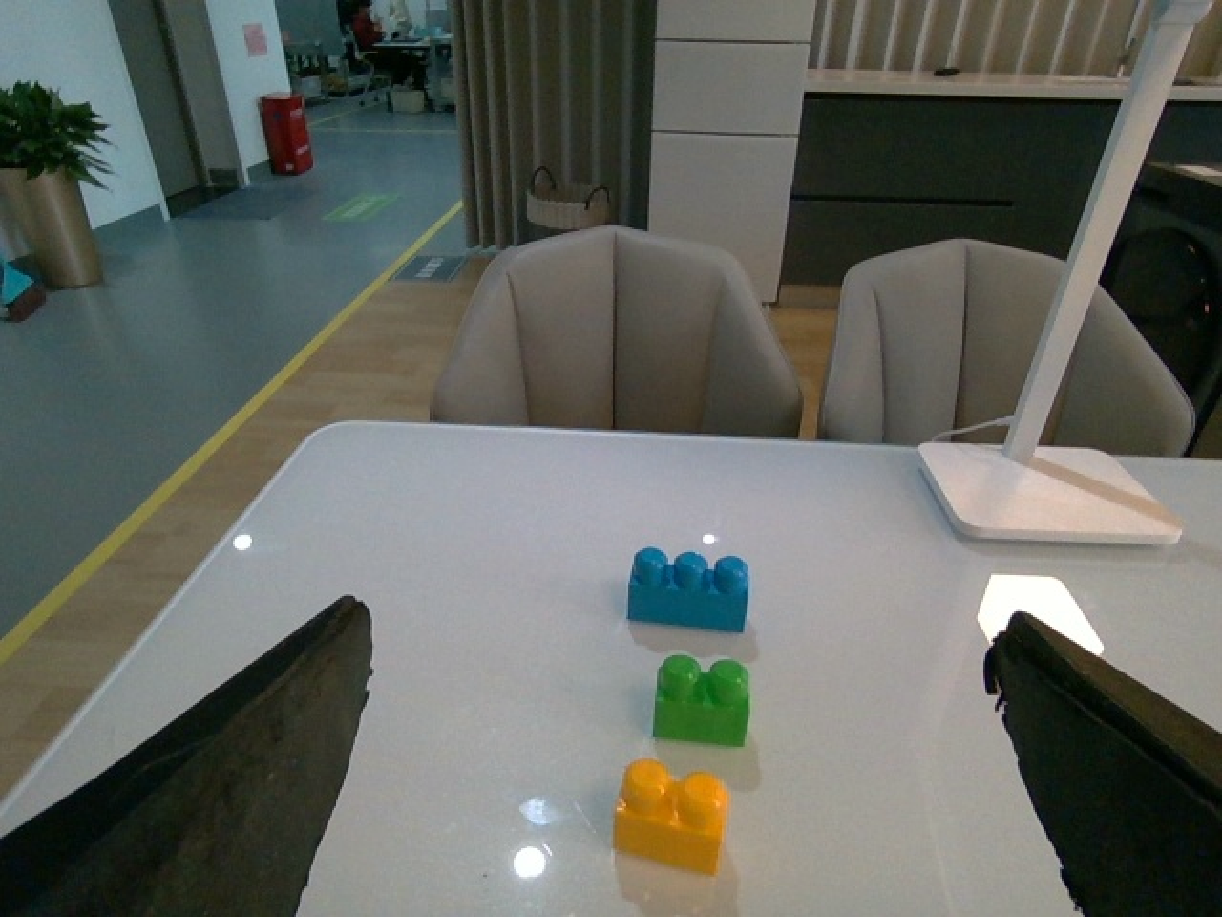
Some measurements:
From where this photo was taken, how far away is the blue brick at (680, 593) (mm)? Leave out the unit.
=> 600
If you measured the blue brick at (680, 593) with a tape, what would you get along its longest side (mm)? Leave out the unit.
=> 91
